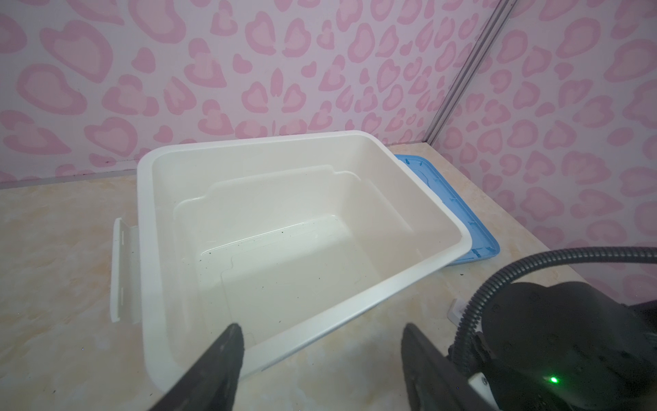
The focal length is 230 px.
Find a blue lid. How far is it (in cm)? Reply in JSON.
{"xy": [484, 250], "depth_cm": 51.2}
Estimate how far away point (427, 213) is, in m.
0.31
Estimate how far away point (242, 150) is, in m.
0.30
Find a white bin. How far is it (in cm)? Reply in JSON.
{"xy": [288, 230], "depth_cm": 43.2}
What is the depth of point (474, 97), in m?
0.72
